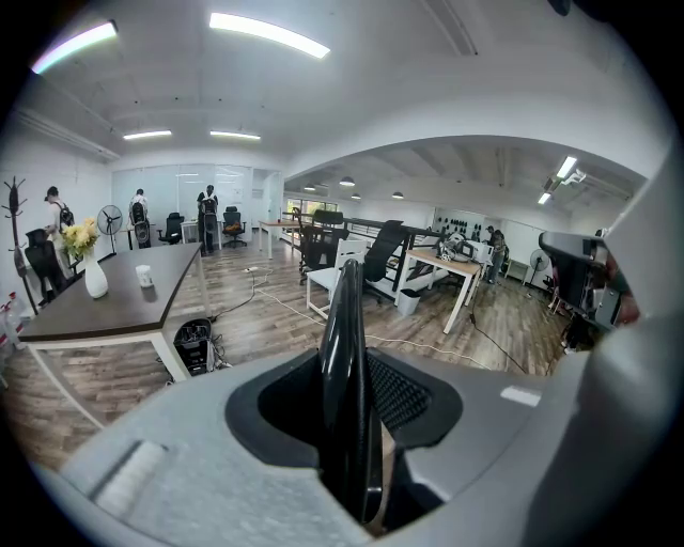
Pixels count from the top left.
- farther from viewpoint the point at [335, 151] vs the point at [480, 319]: The point at [335, 151]
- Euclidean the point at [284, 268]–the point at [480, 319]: 3.4m
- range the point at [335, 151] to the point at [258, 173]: 3.2m
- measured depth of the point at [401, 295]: 1.9m
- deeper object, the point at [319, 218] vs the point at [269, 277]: The point at [269, 277]
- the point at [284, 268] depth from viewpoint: 3.0m
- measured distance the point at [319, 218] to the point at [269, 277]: 1.4m
